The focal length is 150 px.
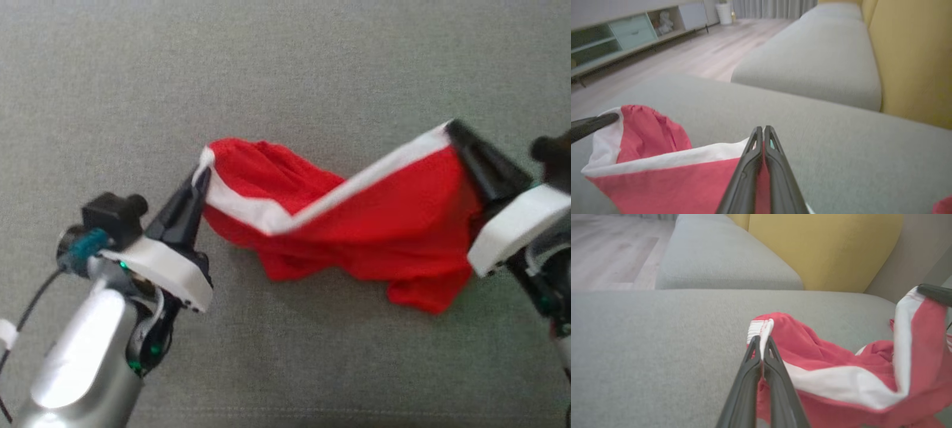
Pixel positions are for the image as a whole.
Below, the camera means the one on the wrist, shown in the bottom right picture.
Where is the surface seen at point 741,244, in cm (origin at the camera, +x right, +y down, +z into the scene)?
(-9.9, -41.8, 72.4)

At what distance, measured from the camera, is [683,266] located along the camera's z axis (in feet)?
1.523

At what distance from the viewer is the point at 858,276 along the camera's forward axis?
2.018ft

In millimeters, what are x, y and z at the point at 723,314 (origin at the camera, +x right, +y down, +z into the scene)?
(-70, -23, 266)

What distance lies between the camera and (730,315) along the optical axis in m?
0.266

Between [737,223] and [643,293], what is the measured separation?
1.664m

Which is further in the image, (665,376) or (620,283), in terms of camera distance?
(620,283)

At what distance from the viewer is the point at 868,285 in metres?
0.691

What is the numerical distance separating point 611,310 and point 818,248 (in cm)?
67.8

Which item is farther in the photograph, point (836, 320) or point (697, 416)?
point (836, 320)

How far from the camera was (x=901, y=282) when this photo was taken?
595 millimetres

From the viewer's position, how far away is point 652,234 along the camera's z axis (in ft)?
5.935

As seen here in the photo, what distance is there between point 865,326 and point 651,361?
404mm

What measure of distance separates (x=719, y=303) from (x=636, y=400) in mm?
204

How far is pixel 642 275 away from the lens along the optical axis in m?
1.029

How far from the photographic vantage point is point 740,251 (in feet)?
2.040

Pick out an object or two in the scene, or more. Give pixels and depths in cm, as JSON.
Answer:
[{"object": "yellow back cushion", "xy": [824, 249], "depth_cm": 57.2}]

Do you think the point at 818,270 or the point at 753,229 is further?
the point at 753,229
